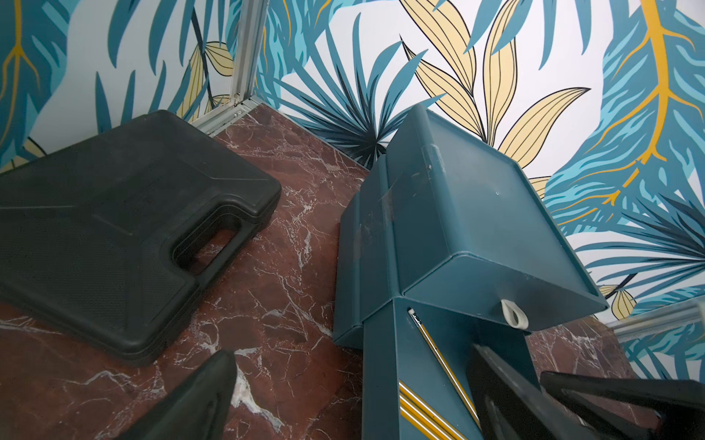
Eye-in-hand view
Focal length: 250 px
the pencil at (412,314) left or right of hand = right
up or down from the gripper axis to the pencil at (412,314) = down
